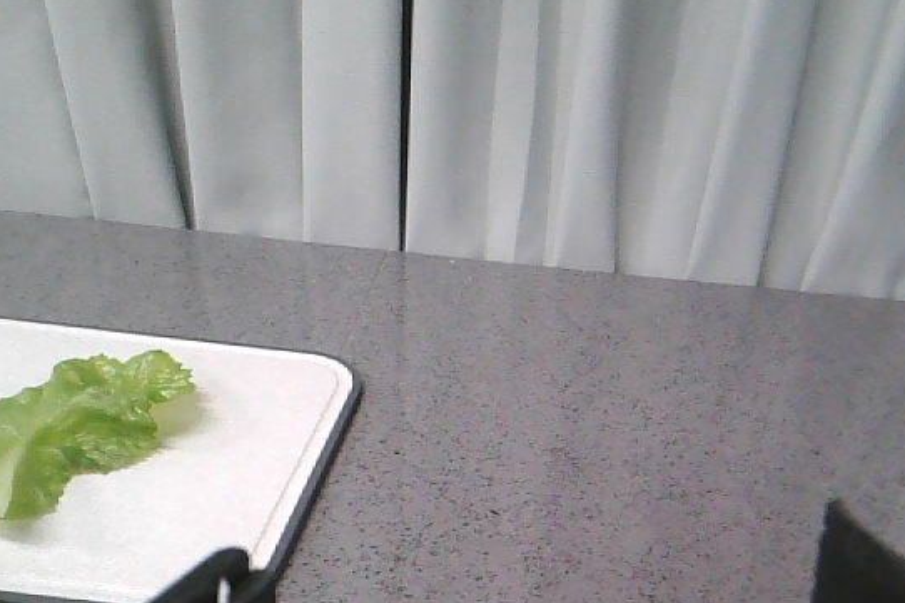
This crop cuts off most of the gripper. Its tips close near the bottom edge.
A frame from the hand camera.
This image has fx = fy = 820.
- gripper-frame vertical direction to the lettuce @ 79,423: down
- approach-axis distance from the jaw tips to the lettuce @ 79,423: 0.327 m
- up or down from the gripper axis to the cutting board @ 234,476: down
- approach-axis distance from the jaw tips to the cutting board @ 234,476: 0.312 m
